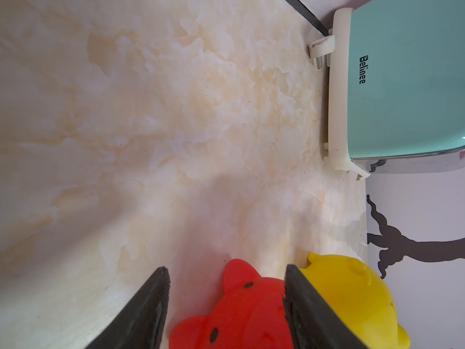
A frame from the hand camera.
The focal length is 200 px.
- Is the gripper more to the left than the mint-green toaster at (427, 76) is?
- Yes.
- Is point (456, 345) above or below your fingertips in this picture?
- Below.
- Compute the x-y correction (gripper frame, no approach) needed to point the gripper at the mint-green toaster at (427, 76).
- Right 26.9 cm, then up 7.2 cm.
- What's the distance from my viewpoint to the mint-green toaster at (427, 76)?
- 25.9 cm.
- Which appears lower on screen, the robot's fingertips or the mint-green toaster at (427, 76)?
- The robot's fingertips.
